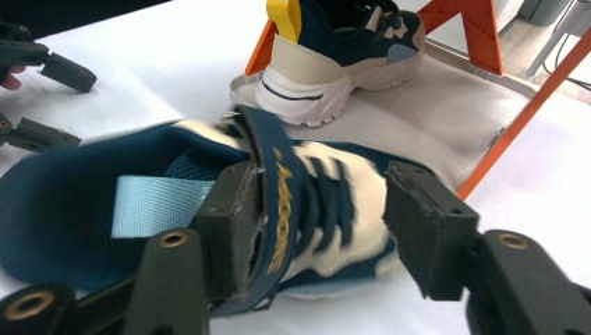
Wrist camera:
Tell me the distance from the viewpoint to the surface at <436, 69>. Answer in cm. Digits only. 37
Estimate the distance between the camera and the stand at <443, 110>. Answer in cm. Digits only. 32
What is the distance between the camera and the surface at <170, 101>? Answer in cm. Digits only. 31
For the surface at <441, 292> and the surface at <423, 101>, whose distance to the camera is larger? surface at <423, 101>
